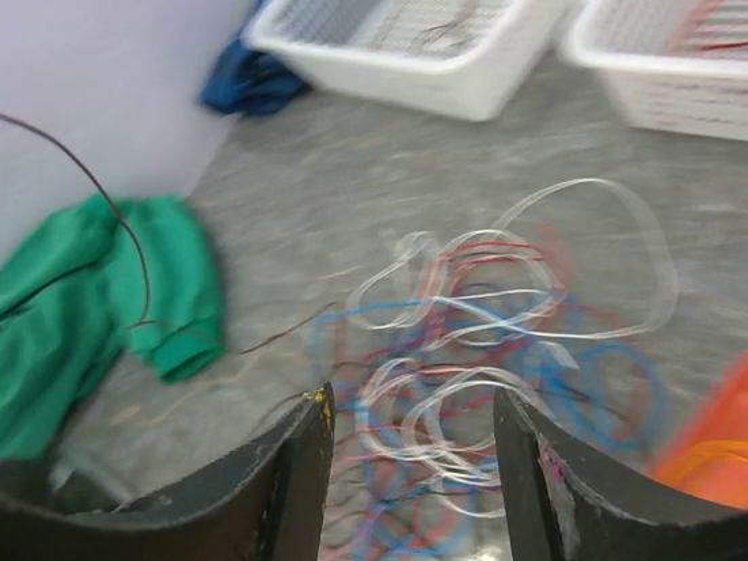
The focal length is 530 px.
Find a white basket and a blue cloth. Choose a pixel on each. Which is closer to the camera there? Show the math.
White basket: at (340, 55), depth ≈ 51.1 cm
Blue cloth: at (250, 82), depth ≈ 66.9 cm
Depths: 51.1 < 66.9
Closer to the camera: white basket
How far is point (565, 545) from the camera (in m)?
0.076
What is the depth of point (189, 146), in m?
0.771
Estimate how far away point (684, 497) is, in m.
0.075
